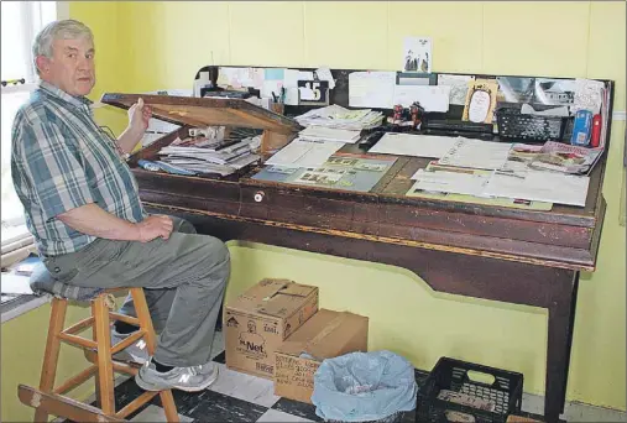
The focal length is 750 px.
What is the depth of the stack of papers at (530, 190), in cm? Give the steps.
Edge pixels: (488, 180), (587, 191)
Physical size ≈ 30.3 cm
Size in pixels = √((587 - 488)² + (191 - 180)²) = 100 px
Depth = focal length · physical size / size in pixels = 750 · 30.3 / 100 = 227.2 cm
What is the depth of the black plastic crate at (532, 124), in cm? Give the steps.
Edge pixels: (496, 122), (565, 130)
Physical size ≈ 25.4 cm
Size in pixels = √((565 - 496)² + (130 - 122)²) = 69 px
Depth = focal length · physical size / size in pixels = 750 · 25.4 / 69 = 276.1 cm
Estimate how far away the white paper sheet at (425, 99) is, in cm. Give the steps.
Edge pixels: (393, 97), (449, 99)
Physical size ≈ 22.3 cm
Size in pixels = √((449 - 393)² + (99 - 97)²) = 56 px
Depth = focal length · physical size / size in pixels = 750 · 22.3 / 56 = 298.7 cm
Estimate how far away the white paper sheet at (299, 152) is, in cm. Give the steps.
Edge pixels: (265, 163), (344, 144)
Physical size ≈ 29.2 cm
Size in pixels = √((344 - 265)² + (163 - 144)²) = 81 px
Depth = focal length · physical size / size in pixels = 750 · 29.2 / 81 = 270.4 cm
